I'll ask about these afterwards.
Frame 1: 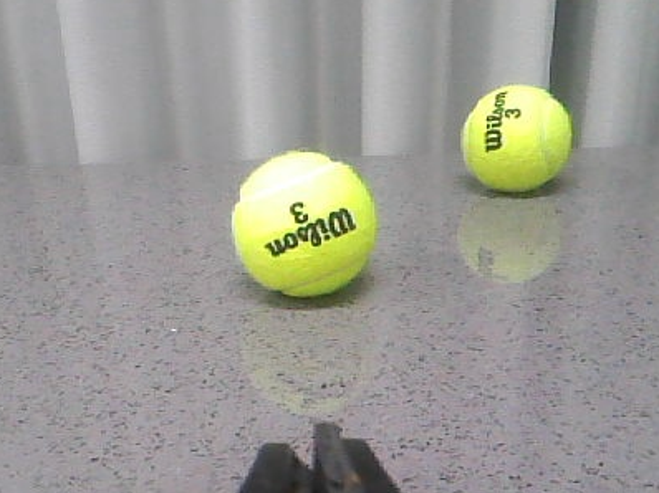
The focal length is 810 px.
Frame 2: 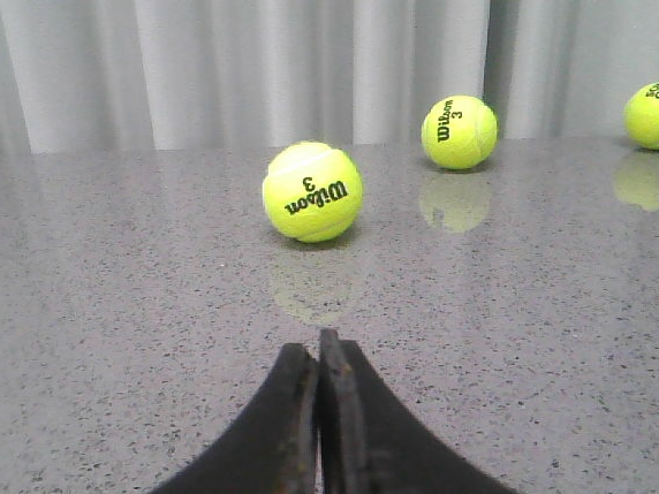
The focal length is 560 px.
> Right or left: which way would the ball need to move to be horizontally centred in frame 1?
Left
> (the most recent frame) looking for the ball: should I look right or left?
Right
